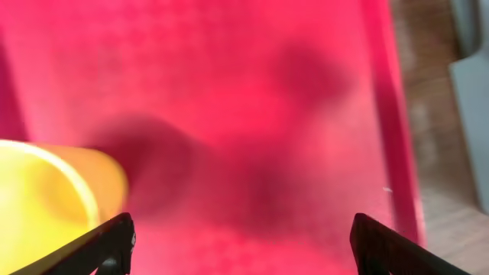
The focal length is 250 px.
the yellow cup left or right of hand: Left.
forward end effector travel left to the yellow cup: 6 cm.
